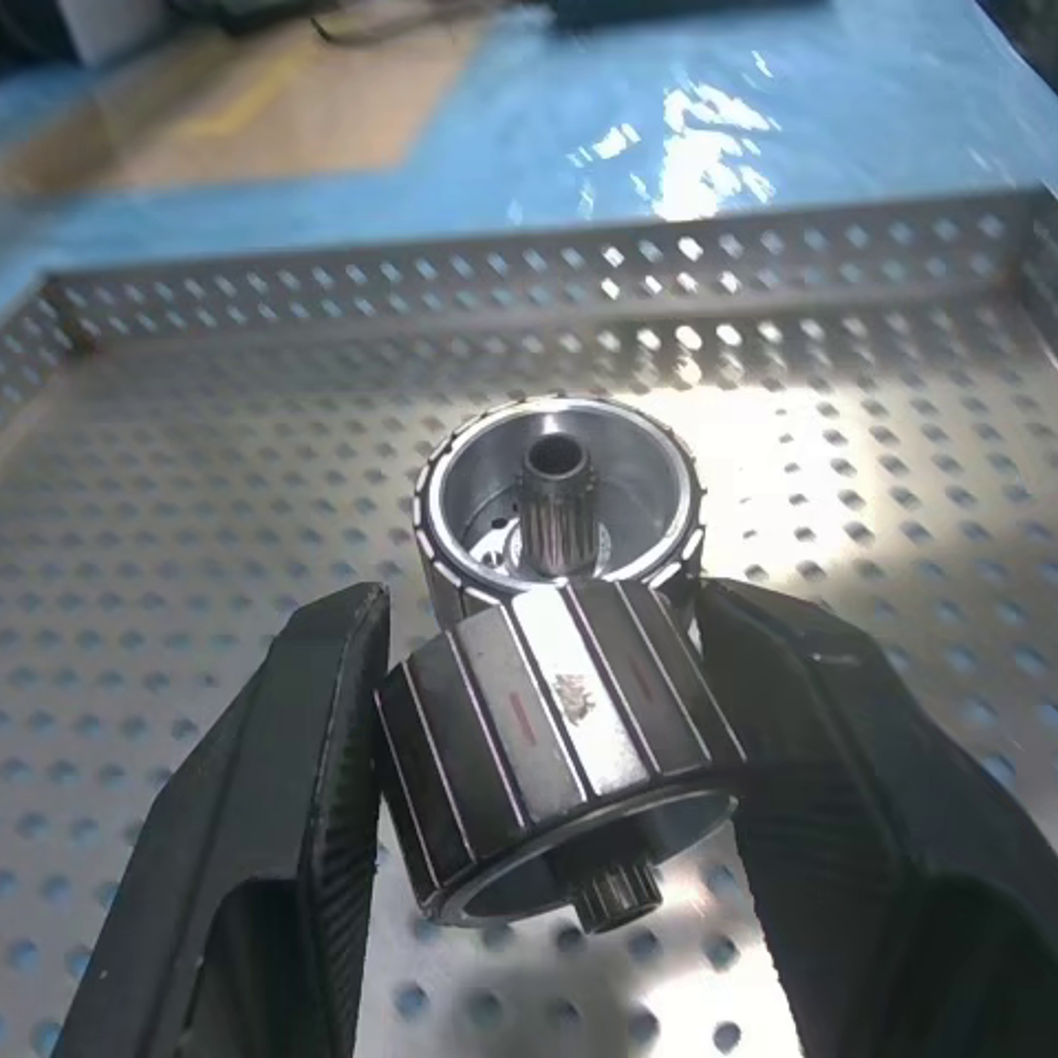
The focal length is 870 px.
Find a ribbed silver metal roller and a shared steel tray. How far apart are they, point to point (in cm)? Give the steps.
Ribbed silver metal roller: at (563, 750), depth: about 7.6 cm
Shared steel tray: at (3, 627), depth: about 26.3 cm
Difference across the image: about 14.6 cm
Depth difference = 26.3 - 7.6 = 18.7 cm
Distance = sqrt(difference across the image^2 + depth difference^2) = sqrt(14.6^2 + 18.7^2) = 23.7 cm
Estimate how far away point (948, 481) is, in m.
0.232
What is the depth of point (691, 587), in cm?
9.9
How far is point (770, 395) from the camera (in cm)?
27.6
